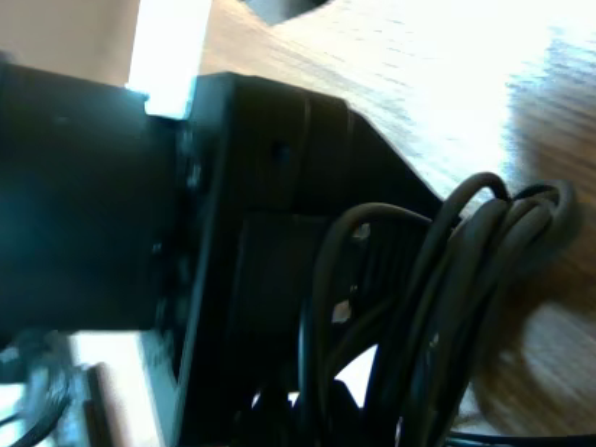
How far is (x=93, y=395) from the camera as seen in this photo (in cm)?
44.5

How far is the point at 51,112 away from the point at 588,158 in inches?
5.40

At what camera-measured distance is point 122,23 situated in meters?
0.61

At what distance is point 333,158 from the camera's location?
0.278ft

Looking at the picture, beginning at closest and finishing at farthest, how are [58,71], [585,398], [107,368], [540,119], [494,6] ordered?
[585,398] < [540,119] < [494,6] < [107,368] < [58,71]

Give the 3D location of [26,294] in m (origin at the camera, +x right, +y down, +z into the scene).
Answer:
(-0.047, 0.012, 0.082)

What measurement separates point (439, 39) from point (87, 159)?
151mm

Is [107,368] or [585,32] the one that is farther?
[107,368]

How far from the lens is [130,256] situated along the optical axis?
8.6cm

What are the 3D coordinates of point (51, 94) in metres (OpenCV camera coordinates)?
(-0.045, -0.023, 0.087)

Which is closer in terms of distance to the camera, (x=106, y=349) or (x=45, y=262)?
(x=45, y=262)

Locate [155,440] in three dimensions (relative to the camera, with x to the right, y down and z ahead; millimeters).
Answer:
(-105, 161, 345)

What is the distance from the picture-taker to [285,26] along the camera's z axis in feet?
0.93

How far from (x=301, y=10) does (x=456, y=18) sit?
4.09 inches

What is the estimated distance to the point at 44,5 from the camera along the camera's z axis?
24.48 inches

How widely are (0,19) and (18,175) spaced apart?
2.215ft

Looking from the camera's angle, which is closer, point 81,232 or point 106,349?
point 81,232

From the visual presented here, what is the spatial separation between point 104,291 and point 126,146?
0.03 m

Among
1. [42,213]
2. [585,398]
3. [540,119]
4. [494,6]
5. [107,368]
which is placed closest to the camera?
[42,213]

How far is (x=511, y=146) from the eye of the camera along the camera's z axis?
15.4cm

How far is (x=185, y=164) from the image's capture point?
9.0 centimetres

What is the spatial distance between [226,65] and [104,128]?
0.891 feet

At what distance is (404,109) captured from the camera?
0.20 m
